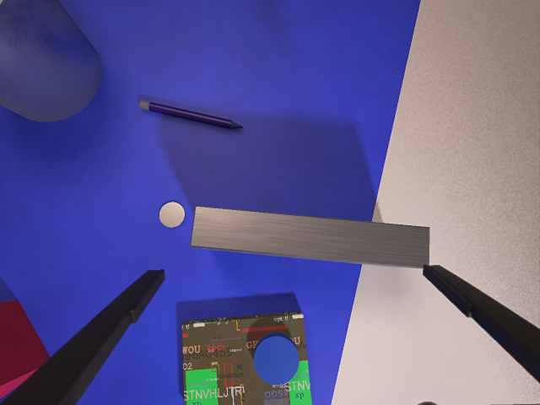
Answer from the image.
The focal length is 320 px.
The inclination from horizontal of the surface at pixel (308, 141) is 0 degrees.
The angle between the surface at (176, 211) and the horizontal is 0 degrees.
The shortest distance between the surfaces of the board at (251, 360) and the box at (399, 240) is 41 mm.
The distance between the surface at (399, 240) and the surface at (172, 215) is 174 mm.
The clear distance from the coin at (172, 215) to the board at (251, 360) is 74 mm.
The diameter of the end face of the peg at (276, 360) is 32 mm.
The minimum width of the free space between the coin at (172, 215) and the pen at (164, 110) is 72 mm.
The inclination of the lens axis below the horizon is 80 degrees.
